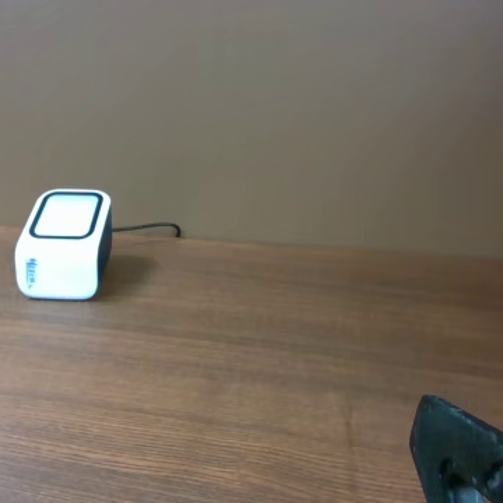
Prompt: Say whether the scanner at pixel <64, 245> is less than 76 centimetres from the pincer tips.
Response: yes

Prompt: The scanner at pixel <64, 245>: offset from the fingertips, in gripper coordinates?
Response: 14.0 centimetres to the left, then 12.4 centimetres down, then 36.8 centimetres forward

